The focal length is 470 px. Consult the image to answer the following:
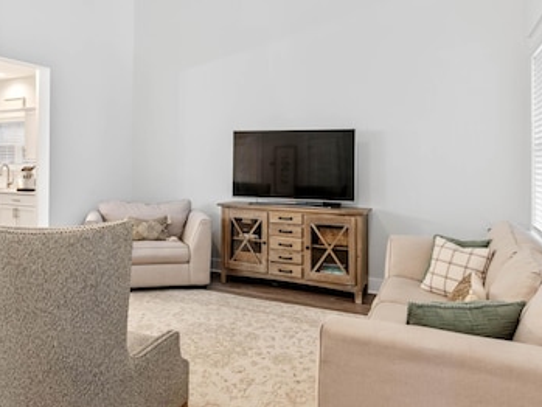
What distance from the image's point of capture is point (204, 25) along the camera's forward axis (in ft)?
17.4

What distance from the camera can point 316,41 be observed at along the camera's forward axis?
487 cm

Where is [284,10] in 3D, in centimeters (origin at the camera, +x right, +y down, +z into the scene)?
(14, -210, 495)

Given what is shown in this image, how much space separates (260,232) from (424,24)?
2.55 m

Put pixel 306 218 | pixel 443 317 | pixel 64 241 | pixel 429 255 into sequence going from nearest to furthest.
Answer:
pixel 64 241 → pixel 443 317 → pixel 429 255 → pixel 306 218

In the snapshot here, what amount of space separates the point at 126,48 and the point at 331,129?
9.14 feet

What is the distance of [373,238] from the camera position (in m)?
4.85

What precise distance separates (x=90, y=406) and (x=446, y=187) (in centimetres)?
384

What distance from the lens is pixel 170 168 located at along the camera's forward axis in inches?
221

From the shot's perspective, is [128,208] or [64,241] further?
[128,208]

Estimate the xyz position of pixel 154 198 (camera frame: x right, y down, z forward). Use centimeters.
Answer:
(-146, -8, 571)

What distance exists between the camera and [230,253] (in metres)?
4.98

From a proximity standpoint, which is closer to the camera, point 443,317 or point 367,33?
point 443,317

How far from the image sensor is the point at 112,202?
515 cm

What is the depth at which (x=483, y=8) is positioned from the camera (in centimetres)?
435

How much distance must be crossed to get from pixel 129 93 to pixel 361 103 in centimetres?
285

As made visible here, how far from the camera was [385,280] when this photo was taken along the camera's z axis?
3561 millimetres

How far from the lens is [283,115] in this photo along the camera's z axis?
16.6 feet

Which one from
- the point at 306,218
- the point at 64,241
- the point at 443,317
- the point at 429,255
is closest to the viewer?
the point at 64,241

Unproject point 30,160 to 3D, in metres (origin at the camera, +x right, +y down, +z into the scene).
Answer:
(-3.52, -0.62, 6.41)

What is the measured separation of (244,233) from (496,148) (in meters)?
2.43

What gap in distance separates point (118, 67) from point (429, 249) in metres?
4.02

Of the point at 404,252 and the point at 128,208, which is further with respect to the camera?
the point at 128,208
